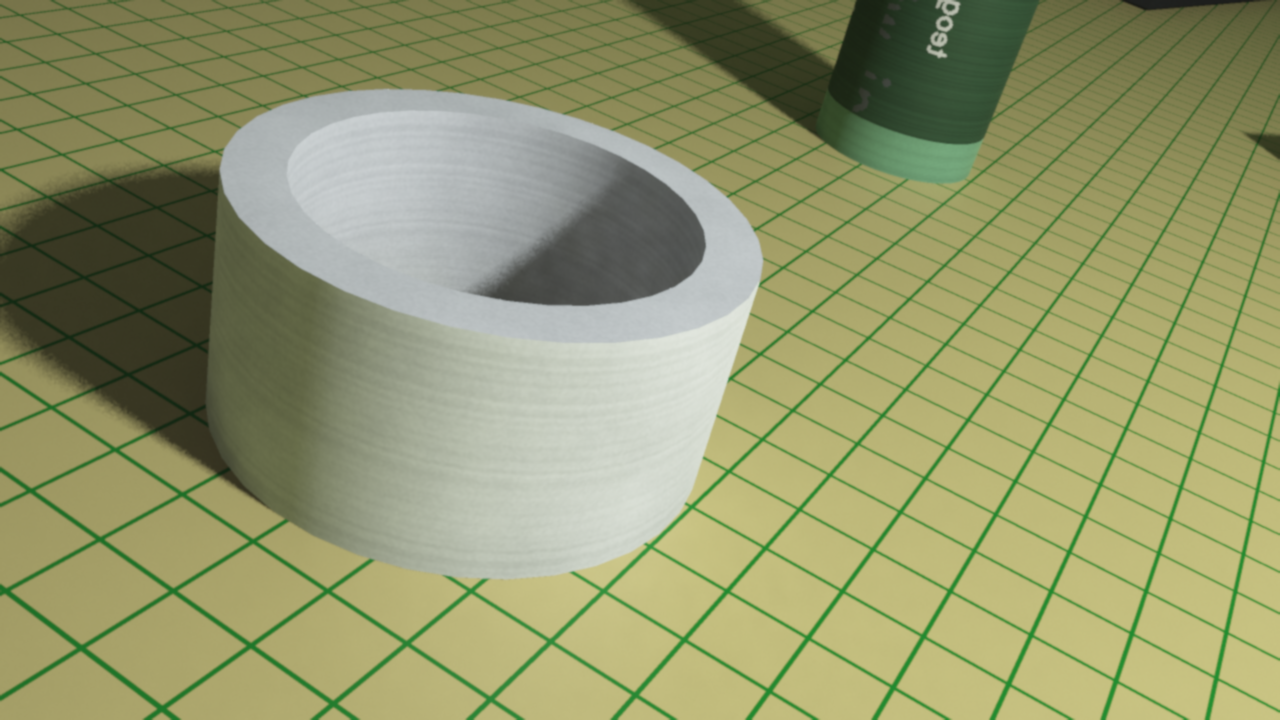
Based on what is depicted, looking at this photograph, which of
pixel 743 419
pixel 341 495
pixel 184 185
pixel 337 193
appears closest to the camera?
pixel 341 495

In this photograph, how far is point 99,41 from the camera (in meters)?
0.360

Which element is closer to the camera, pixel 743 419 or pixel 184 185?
pixel 743 419

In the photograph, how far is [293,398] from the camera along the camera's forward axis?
19.5 centimetres

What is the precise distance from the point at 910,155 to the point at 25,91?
273mm

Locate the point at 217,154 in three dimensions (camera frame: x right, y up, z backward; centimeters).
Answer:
(-11.0, 5.3, -31.6)

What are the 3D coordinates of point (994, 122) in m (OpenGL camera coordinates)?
(0.148, 0.099, -0.508)

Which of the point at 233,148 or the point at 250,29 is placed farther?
the point at 250,29

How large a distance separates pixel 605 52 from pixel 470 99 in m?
0.217

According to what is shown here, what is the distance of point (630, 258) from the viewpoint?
0.256m

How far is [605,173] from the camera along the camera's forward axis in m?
0.254

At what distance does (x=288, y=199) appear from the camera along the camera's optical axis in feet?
0.658

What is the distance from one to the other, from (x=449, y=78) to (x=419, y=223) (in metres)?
0.156

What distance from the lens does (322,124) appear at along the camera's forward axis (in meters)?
0.229

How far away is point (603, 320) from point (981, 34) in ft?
0.846

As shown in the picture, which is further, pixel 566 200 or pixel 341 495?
pixel 566 200

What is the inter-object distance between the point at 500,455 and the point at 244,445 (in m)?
0.048

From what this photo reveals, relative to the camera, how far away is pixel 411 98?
0.250 m

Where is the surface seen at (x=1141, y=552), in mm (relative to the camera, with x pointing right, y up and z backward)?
(107, -41, -260)

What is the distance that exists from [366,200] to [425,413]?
0.078 m

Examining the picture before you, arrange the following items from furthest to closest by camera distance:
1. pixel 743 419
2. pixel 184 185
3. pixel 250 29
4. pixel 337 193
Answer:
pixel 250 29 > pixel 184 185 > pixel 743 419 > pixel 337 193

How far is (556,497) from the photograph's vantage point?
0.200m

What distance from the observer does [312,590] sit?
19.4 centimetres
